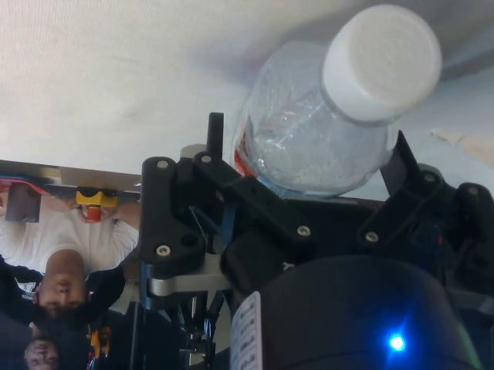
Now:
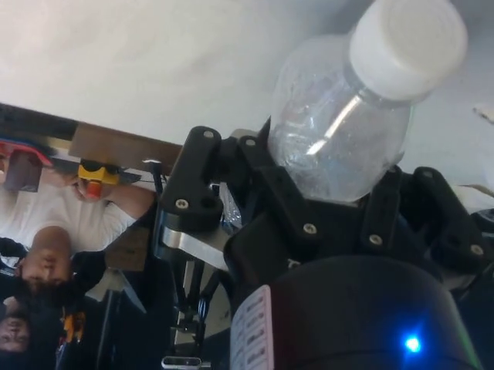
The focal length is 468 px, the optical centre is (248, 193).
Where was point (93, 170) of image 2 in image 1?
[90, 195]
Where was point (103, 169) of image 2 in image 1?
[100, 193]
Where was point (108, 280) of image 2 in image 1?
[129, 292]
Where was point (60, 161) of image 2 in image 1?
[60, 188]
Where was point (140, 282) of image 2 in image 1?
hidden
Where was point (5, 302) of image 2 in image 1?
[30, 325]
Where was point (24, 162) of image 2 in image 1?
[22, 195]
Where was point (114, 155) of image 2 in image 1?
[105, 181]
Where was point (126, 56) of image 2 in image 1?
[56, 116]
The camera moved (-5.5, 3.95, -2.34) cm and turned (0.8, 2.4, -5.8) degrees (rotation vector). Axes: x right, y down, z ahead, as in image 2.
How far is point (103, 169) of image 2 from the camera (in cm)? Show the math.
In image 1: (100, 193)
Lens distortion: small
Without the rotation = (100, 193) rotated by (-0.8, -2.4, 5.8) degrees = (79, 183)
Shift in x = 79 - 103 = -24 px
Pixels from centre = 79 - 248 = -169 px
Depth = (focal length × move right - pixels from centre × move ahead) / shift = (468 × (-5.5) - (-169) × (-2.34)) / (-24) = (-2574 - 395.46) / (-24) = -2969.46 / (-24) = 123.7 cm
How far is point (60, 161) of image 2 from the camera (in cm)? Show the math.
In image 1: (60, 188)
Lens distortion: small
Without the rotation = (60, 188) rotated by (-0.8, -2.4, 5.8) degrees = (38, 174)
Shift in x = 38 - 60 = -22 px
Pixels from centre = 38 - 248 = -210 px
Depth = (focal length × move right - pixels from centre × move ahead) / shift = (468 × (-5.5) - (-210) × (-2.34)) / (-22) = (-2574 - 491.4) / (-22) = -3065.4 / (-22) = 139.3 cm
